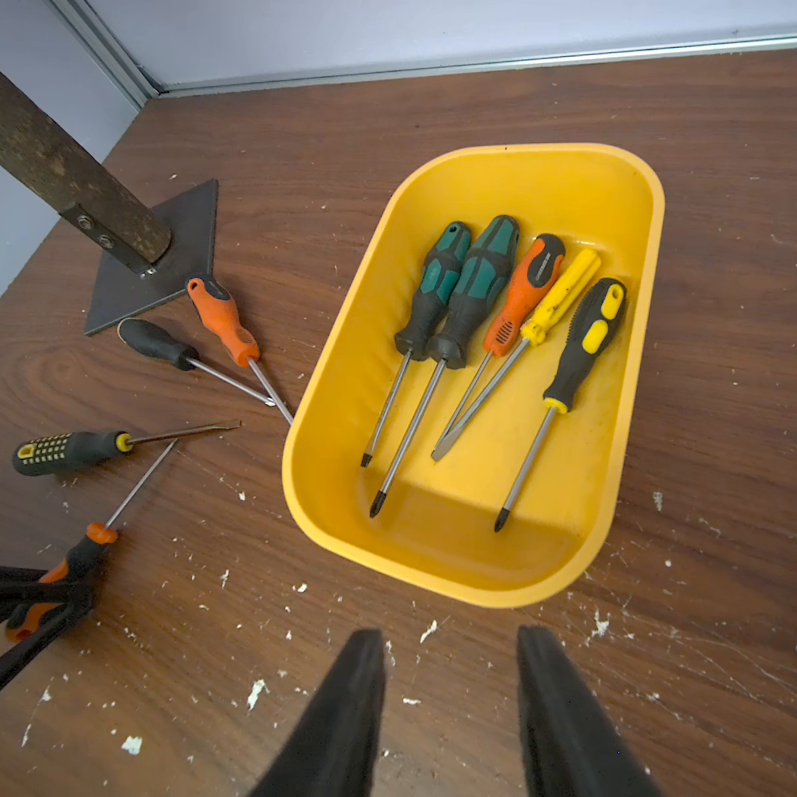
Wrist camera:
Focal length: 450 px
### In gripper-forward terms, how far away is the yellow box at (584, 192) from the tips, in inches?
9.6 in

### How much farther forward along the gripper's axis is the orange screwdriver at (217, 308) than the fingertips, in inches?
11.8 in

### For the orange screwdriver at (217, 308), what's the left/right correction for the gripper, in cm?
18.6 cm to the left

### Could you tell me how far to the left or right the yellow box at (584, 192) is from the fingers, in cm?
8.8 cm to the right

